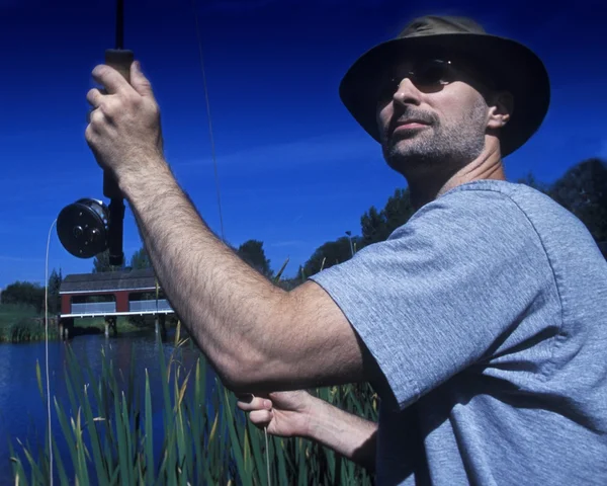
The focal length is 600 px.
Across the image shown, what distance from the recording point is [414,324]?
0.98m

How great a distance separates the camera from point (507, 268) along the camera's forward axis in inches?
40.3

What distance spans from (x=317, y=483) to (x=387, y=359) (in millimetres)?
1570

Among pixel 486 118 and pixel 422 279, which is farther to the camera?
pixel 486 118

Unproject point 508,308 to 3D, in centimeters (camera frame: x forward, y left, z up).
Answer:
(101, -34, -11)

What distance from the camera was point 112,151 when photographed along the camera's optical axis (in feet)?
3.81

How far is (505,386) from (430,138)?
59 cm

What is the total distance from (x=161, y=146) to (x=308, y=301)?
45 centimetres

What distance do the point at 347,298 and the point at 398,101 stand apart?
0.67 meters

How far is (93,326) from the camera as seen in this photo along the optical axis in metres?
41.2

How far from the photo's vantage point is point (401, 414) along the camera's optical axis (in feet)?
3.98

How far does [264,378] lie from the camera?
1009 mm

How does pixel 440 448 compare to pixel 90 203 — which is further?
pixel 90 203

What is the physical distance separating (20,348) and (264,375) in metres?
22.9

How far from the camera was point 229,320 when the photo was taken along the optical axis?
1.00 meters

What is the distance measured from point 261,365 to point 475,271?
387 mm

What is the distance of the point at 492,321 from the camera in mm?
1001

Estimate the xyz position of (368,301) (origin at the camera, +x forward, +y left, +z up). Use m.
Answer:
(0.98, -0.11, -0.09)

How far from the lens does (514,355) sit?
1.06 m

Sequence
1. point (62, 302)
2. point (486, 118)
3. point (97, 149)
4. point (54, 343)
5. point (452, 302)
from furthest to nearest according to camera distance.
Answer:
point (62, 302) > point (54, 343) > point (486, 118) > point (97, 149) > point (452, 302)

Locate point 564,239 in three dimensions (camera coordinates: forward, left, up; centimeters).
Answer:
(108, -47, 1)

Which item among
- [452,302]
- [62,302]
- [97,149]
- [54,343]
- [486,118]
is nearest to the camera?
[452,302]

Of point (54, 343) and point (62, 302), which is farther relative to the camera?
point (62, 302)
